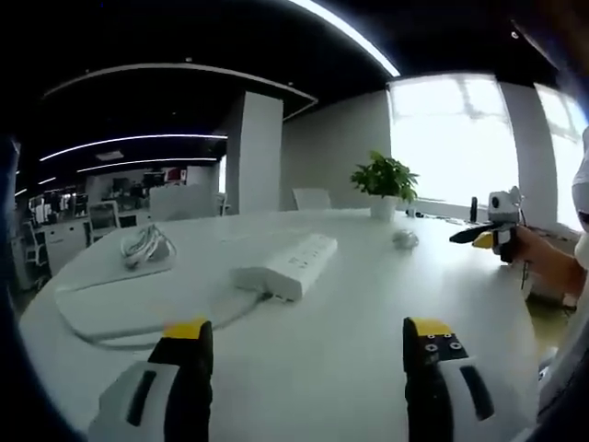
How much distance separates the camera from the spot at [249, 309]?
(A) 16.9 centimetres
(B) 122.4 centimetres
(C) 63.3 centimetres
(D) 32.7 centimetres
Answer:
(A)
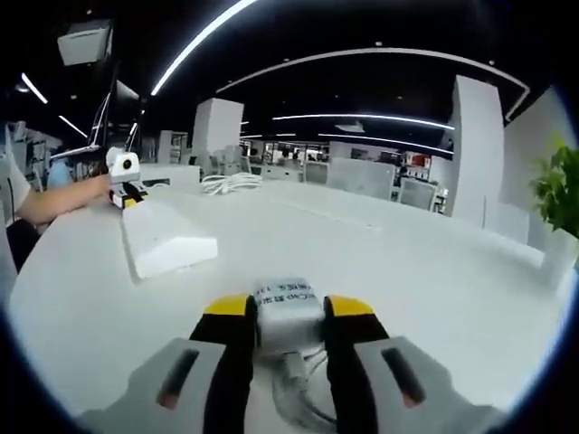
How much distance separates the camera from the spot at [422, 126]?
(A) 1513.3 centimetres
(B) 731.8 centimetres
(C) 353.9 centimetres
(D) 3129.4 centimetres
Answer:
(C)
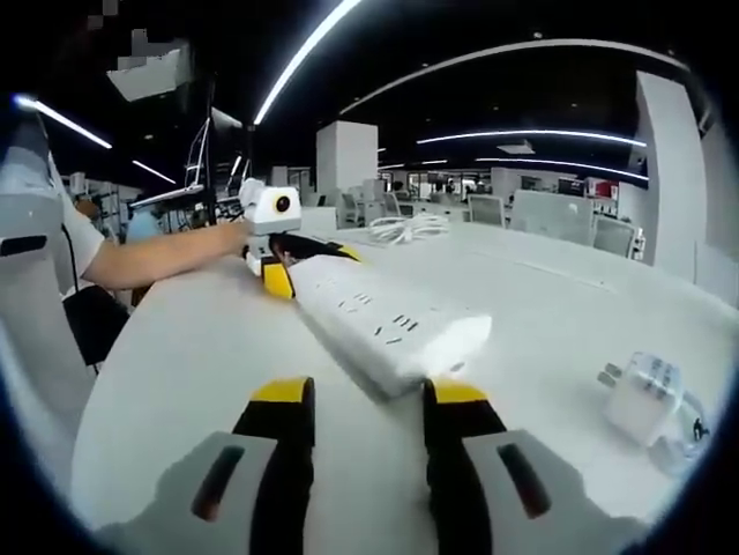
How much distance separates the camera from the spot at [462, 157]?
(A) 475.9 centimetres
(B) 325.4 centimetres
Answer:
(A)
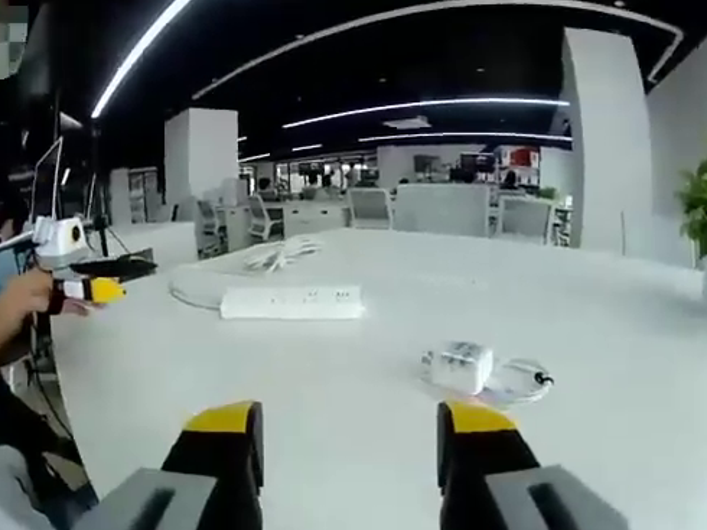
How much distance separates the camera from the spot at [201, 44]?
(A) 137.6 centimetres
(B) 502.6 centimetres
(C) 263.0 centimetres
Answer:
(C)
